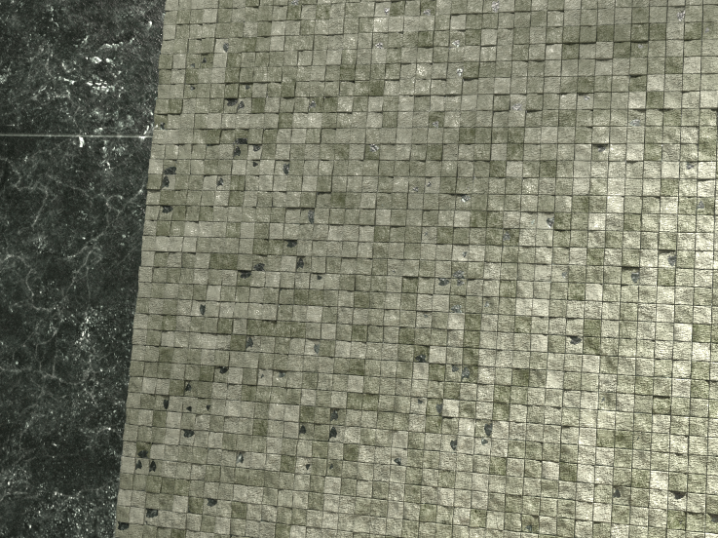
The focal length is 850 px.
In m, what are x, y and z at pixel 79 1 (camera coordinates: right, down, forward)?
(-0.38, -0.37, 1.28)

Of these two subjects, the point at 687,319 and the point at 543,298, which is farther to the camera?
the point at 543,298

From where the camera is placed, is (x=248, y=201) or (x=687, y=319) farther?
(x=248, y=201)

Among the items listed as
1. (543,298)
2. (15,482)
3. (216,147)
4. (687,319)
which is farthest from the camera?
(15,482)

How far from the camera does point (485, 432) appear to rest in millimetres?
987

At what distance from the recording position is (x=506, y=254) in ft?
3.26

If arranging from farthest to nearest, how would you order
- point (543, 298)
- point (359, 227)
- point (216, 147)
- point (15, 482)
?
1. point (15, 482)
2. point (216, 147)
3. point (359, 227)
4. point (543, 298)

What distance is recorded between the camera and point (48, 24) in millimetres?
1300

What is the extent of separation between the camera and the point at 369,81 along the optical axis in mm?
1084

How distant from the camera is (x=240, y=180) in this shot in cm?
115

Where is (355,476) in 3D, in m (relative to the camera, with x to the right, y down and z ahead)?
(0.00, 0.25, 1.05)

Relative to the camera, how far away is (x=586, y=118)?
96 cm

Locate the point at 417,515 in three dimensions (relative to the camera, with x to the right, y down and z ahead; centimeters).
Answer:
(7, 29, 101)

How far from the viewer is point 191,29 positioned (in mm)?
1202

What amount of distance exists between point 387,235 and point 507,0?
322 millimetres

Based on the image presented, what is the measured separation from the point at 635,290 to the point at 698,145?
18 cm

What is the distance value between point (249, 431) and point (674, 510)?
524mm

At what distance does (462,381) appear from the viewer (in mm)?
1004

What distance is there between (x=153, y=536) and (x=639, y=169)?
76 cm

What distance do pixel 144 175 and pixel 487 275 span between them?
1.63ft

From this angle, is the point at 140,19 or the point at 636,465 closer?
the point at 636,465

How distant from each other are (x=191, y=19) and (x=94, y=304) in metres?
0.40

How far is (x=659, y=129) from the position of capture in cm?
93
